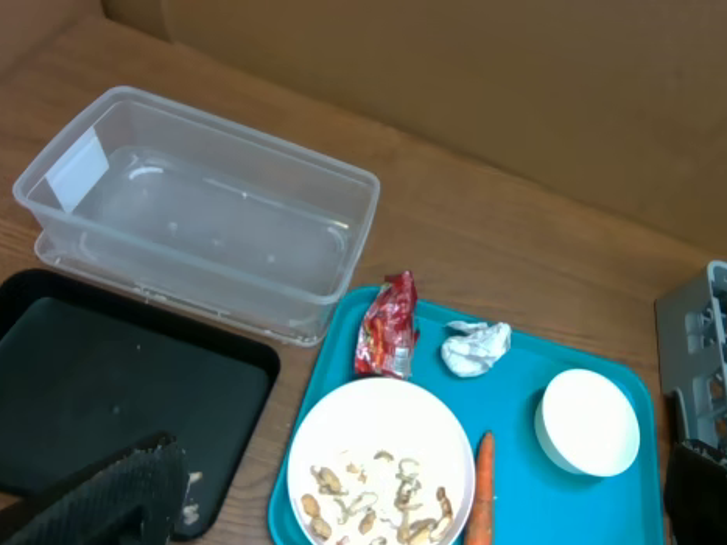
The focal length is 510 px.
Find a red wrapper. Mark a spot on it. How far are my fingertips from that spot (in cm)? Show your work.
Where the fingertips would meet: pixel (423, 461), depth: about 9.5 cm
Red wrapper: pixel (386, 340), depth: about 56.4 cm
Ahead = object depth - fingertip depth = 56.4 - 9.5 = 46.9 cm
Right of the fingertips: about -4.5 cm
Down from the fingertips: about 3.1 cm
Distance = sqrt(ahead^2 + right^2 + down^2) = sqrt(46.9^2 + (-4.5)^2 + 3.1^2) = 47.2 cm
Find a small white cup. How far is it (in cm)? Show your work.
Pixel: (584, 419)
Opposite edges: (587, 371), (587, 474)
Size in the image = 474 - 371 = 103 px
Real size: about 11.6 cm
Depth = focal length * real size / size in the image = 510 * 11.6 / 103 = 57.4 cm
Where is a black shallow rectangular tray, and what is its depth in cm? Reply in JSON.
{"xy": [75, 371], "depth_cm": 47.6}
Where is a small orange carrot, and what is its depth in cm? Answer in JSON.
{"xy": [480, 519], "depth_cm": 48.8}
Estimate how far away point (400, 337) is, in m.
0.573
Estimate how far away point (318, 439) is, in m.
0.498
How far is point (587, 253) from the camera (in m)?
0.771
